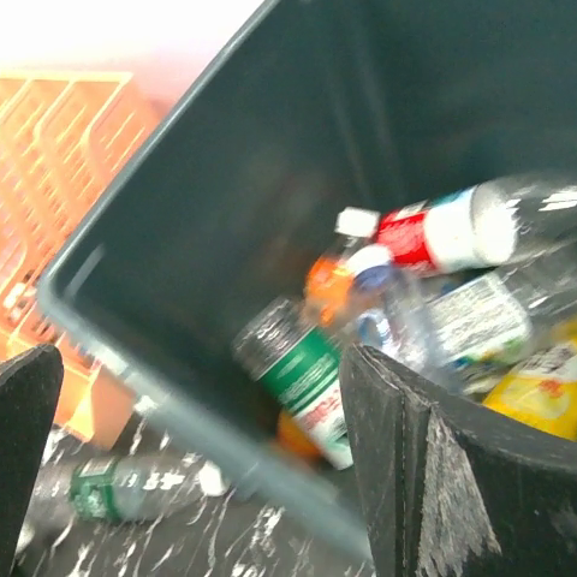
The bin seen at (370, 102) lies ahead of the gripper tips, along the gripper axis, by 30.3 cm.
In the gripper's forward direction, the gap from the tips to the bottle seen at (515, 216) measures 19.7 cm.
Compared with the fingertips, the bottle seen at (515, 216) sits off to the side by 22.1 cm right.
